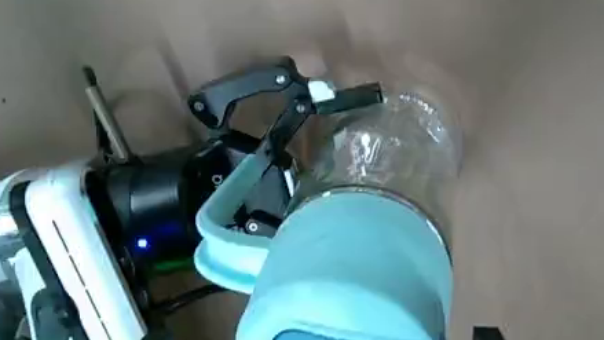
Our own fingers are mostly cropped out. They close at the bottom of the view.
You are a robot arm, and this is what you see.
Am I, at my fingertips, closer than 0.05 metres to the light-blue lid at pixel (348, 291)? yes
